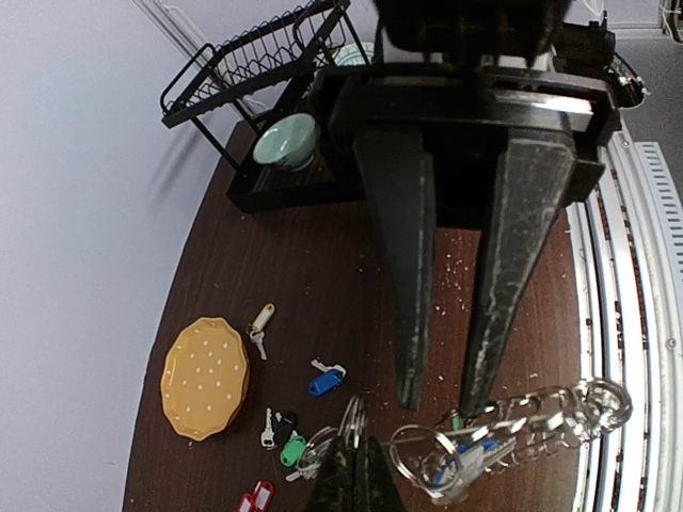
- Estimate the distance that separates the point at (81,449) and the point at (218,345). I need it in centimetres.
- 34.2 cm
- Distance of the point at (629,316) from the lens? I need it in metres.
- 0.305 m
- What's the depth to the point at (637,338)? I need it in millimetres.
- 291 mm
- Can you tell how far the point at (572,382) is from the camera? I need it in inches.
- 12.2 in
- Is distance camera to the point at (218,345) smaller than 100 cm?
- yes
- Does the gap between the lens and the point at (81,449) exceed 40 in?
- no
